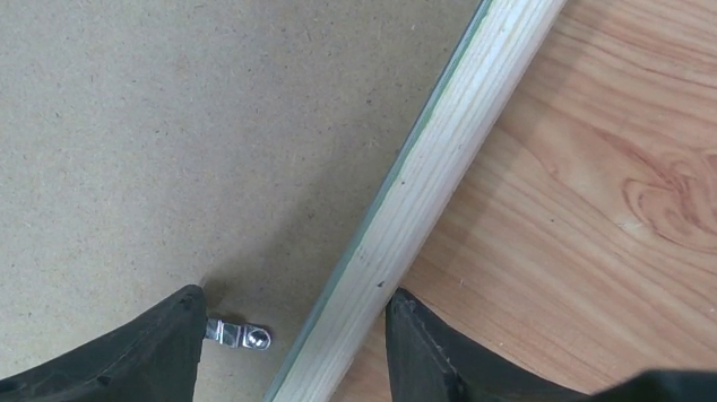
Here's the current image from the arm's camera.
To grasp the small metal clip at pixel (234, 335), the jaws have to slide left.
